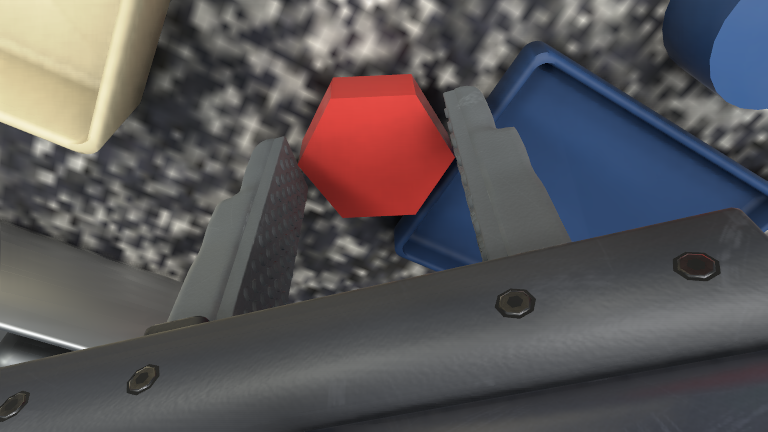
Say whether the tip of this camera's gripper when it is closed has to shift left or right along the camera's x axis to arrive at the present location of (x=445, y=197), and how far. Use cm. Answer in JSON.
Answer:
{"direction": "right", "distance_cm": 2.7}

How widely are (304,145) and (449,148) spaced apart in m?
0.04

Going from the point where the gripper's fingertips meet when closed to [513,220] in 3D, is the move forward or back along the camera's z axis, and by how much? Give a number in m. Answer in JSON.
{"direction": "back", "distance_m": 0.063}

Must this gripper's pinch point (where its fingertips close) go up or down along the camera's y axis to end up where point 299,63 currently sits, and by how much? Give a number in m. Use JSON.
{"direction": "up", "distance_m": 0.027}

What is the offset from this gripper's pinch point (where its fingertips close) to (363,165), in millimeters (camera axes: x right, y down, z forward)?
(-3, 7, 2)

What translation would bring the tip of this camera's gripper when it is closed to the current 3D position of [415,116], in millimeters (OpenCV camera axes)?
(13, -6, -8)

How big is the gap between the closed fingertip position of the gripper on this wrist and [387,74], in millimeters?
28

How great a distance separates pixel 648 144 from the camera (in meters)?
0.18

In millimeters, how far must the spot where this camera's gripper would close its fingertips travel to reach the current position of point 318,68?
33

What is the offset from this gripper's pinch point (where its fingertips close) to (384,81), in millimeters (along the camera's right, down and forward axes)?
(4, -18, -3)

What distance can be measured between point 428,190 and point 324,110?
42mm

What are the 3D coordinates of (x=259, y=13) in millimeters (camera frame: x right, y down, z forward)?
(-38, -61, 155)

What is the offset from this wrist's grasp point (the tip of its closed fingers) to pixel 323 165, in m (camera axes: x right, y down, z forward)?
(-0.015, 0.007, 0.001)

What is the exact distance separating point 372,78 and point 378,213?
43mm

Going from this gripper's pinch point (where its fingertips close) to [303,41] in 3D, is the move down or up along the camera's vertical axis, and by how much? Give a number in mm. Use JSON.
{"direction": "up", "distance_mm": 33}

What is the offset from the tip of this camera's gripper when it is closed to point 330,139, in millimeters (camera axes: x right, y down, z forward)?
(-12, 0, -4)

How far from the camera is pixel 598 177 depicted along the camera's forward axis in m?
0.19

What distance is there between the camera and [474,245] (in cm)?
20.7

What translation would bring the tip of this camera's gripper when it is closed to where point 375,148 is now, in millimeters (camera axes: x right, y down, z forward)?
(1, 2, -2)

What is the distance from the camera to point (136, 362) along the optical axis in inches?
2.84
